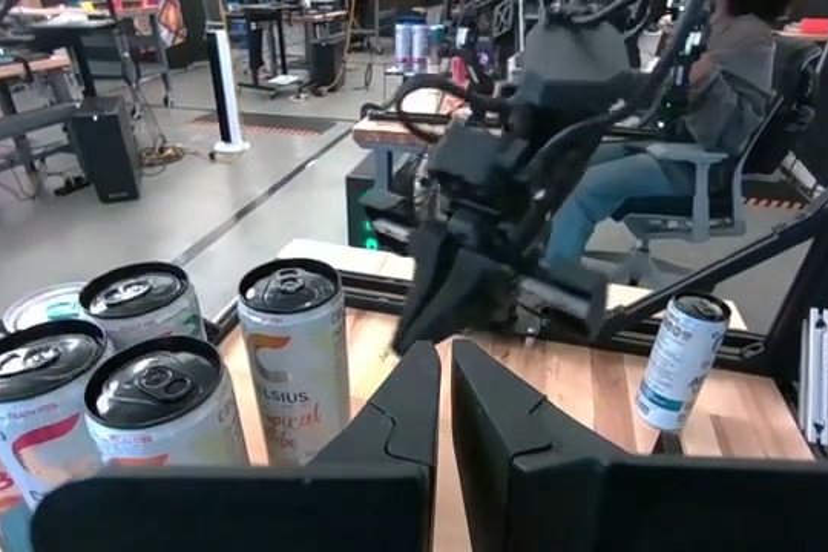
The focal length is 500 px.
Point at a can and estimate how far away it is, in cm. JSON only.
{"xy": [290, 292], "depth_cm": 26.0}
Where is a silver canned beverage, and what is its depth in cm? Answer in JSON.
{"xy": [140, 304], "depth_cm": 25.0}
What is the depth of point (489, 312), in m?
0.327
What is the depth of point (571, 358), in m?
0.672
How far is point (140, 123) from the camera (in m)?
4.405
